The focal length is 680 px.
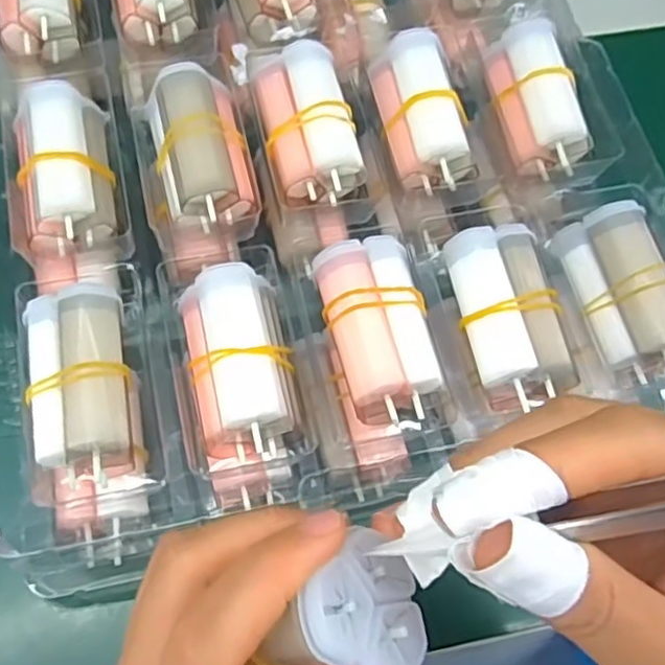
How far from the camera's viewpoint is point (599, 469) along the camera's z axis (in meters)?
0.144

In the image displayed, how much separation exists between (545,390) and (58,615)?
0.670ft

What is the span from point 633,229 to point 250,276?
0.148 metres

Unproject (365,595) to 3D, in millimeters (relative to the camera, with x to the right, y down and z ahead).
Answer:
(8, 63, 160)

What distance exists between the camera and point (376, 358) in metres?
0.239

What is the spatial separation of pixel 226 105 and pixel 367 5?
0.106 m

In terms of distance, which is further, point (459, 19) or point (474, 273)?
point (459, 19)

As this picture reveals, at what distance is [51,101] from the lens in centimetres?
26.4

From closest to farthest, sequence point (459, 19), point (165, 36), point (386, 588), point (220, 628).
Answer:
point (220, 628) → point (386, 588) → point (165, 36) → point (459, 19)

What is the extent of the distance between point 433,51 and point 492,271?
10.4cm

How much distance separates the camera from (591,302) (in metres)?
0.273

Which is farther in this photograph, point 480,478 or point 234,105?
point 234,105

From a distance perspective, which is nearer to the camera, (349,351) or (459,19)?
(349,351)

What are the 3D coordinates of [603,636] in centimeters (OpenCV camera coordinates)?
(5.7, 6.4, 14.5)

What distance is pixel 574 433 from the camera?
5.83 inches

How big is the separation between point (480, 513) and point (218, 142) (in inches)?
7.38

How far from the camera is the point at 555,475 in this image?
0.144 m

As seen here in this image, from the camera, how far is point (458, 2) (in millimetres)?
337

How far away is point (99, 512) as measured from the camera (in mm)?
242

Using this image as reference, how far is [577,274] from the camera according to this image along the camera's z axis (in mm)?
277

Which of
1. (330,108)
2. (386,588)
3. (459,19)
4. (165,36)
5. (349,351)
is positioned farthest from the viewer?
(459,19)

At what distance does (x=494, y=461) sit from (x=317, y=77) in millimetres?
195

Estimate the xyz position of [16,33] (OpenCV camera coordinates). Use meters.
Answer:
(-0.138, -0.130, 0.289)
